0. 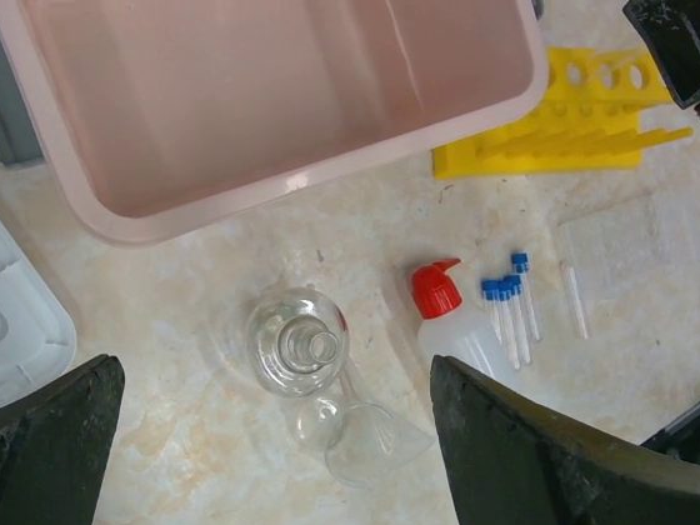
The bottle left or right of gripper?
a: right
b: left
a
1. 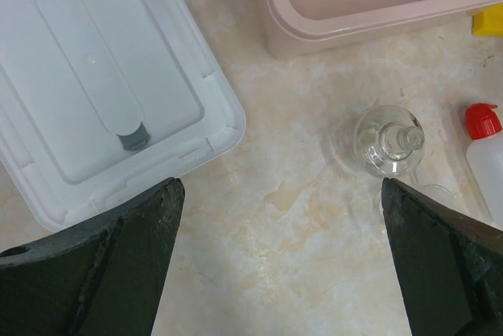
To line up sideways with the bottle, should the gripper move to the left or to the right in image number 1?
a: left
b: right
b
